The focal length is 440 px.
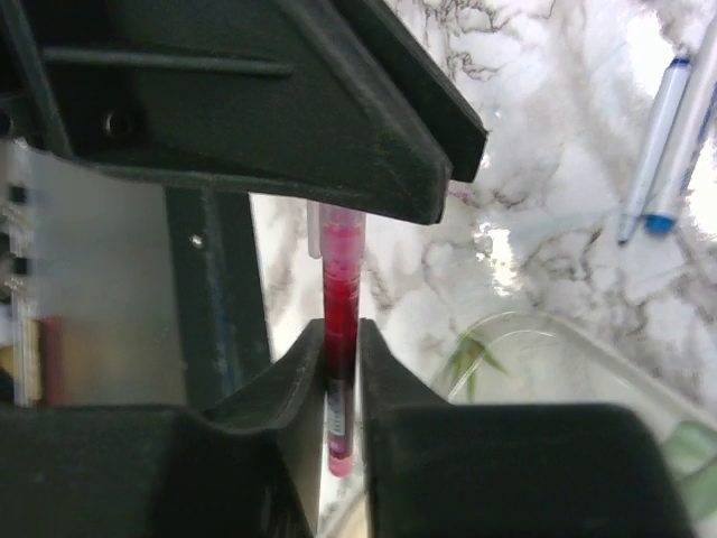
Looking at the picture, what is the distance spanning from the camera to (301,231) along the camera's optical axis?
0.34 meters

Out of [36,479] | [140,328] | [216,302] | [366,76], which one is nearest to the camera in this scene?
[36,479]

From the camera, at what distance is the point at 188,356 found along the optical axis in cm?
41.3

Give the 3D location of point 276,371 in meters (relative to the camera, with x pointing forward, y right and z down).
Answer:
(0.098, -0.019, 0.022)

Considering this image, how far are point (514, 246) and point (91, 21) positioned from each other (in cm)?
20.9

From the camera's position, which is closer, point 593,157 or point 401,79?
point 401,79

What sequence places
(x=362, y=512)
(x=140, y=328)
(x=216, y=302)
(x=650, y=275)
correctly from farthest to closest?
1. (x=140, y=328)
2. (x=216, y=302)
3. (x=362, y=512)
4. (x=650, y=275)

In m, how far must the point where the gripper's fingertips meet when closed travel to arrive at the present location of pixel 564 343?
0.13

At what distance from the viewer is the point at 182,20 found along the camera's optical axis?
0.08 m

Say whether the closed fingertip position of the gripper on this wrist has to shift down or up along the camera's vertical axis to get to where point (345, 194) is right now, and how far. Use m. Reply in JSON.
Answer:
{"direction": "up", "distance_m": 0.035}

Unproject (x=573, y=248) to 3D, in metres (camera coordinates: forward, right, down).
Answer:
(0.223, 0.108, -0.012)

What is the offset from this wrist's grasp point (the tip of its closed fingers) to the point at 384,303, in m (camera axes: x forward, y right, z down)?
(0.140, 0.021, 0.001)

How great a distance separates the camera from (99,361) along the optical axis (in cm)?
52.1

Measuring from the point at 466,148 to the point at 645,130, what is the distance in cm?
16.4

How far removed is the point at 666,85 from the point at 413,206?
0.607 ft

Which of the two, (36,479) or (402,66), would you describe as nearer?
(36,479)

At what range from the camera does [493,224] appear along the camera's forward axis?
0.25 metres

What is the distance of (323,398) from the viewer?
136 mm

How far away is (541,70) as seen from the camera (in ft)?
0.77

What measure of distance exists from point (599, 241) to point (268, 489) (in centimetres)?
20.7

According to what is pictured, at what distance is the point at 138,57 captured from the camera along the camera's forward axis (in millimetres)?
82

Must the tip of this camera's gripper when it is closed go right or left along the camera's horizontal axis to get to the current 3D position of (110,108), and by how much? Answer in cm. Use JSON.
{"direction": "left", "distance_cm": 4.9}

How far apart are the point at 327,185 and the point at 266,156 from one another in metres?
0.01

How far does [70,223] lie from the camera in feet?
1.94

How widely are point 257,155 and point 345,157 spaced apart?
0.02 m

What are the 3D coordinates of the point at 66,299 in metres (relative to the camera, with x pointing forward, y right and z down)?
(0.585, -0.397, 0.038)

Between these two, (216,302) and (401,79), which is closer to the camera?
(401,79)
